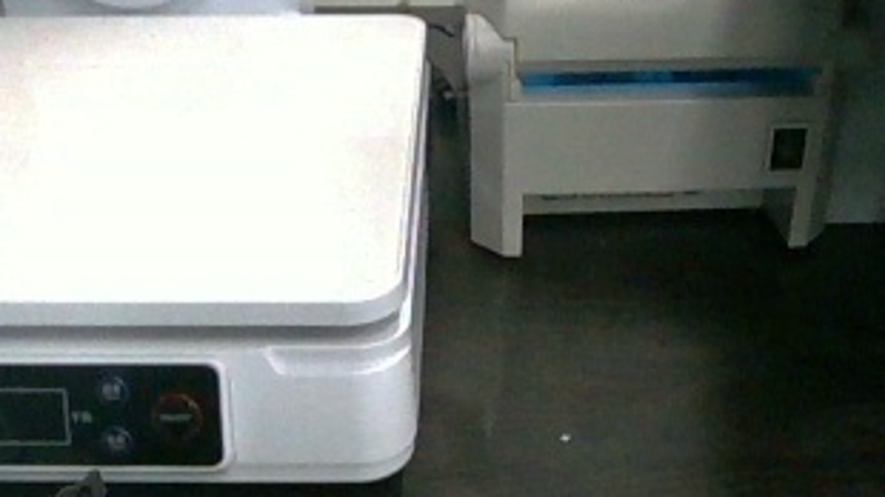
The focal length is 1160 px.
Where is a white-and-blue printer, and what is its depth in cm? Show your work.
Location: (649, 32)
Endpoints: (460, 50), (868, 42)
Span in pixels = √((868 - 460)² + (50 - 42)²) = 408 px
Physical span ≈ 18.0 cm
Distance = focal length × physical span / span in pixels = 1160 × 18.0 / 408 = 51.2 cm
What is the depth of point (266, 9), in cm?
69.7
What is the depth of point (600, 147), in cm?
53.2
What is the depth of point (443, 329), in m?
0.514
